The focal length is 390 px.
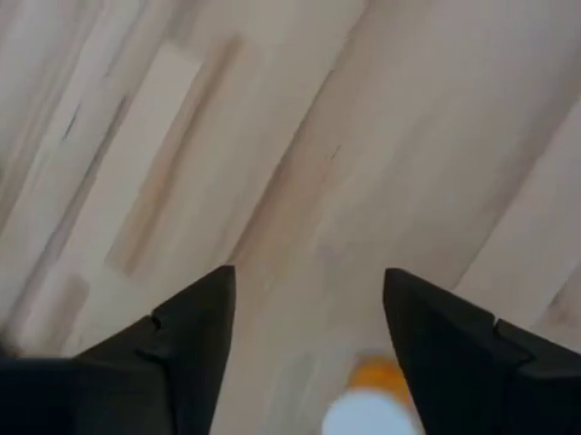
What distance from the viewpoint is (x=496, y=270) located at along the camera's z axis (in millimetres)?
245

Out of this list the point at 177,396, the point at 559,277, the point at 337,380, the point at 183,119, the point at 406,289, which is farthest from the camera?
the point at 183,119

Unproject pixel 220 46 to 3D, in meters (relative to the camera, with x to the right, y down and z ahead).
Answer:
(-0.053, -0.130, 0.296)

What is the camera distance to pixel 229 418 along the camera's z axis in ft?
0.936

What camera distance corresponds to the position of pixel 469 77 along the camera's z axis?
252 millimetres

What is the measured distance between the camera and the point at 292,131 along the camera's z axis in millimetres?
280

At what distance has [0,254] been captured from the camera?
34.3 cm

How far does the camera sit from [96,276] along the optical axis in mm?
317

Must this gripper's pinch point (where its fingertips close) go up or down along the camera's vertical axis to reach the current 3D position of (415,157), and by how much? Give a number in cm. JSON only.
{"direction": "up", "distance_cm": 5.9}

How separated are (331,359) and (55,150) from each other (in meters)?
0.286

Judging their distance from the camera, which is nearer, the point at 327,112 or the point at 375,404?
the point at 375,404

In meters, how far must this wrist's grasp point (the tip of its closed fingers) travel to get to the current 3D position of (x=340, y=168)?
0.172

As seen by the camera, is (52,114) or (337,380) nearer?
(337,380)

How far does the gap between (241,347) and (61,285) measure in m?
0.169

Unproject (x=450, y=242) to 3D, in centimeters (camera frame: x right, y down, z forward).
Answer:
(10.2, 1.6, 25.2)

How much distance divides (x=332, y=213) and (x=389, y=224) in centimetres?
3.9

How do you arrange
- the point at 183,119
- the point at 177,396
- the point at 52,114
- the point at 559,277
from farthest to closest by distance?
the point at 52,114 → the point at 183,119 → the point at 559,277 → the point at 177,396

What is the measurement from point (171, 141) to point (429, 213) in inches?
7.77

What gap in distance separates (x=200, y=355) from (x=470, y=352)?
1.93 inches

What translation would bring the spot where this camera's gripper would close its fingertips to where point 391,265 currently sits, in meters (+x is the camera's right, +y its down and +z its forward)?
(0.060, 0.011, 0.151)

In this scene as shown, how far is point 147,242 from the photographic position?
0.307 metres

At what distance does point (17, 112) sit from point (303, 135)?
0.872ft

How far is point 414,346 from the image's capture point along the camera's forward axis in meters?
0.088

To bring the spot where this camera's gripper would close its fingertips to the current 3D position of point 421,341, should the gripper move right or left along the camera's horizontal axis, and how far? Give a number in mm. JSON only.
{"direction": "right", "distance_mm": 21}

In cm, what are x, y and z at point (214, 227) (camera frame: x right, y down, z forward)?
(-5.7, 0.8, 29.3)

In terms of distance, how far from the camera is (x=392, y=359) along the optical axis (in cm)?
25.8

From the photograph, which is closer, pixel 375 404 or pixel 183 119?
pixel 375 404
